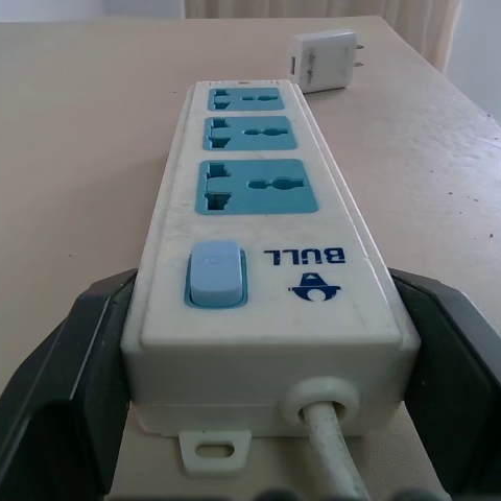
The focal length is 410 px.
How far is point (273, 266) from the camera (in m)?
0.091
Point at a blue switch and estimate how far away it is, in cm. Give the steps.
Position in the image: (215, 263)
Edge pixels: (189, 273), (242, 273)
Apparent span = 242 - 189 = 53 px
Physical span: about 1.1 cm
Distance from the camera = focal length * physical span / apparent span = 410 * 1.1 / 53 = 8.5 cm
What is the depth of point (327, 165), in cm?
13.3
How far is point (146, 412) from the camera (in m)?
0.089
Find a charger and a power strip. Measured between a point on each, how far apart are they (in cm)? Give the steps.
Charger: at (325, 54), depth: about 26.7 cm
Power strip: at (266, 313), depth: about 8.0 cm
Gap across the image: about 15.4 cm
Depth gap = 26.7 - 8.0 = 18.7 cm
Total distance = sqrt(gap across the image^2 + depth gap^2) = sqrt(15.4^2 + 18.7^2) = 24.2 cm
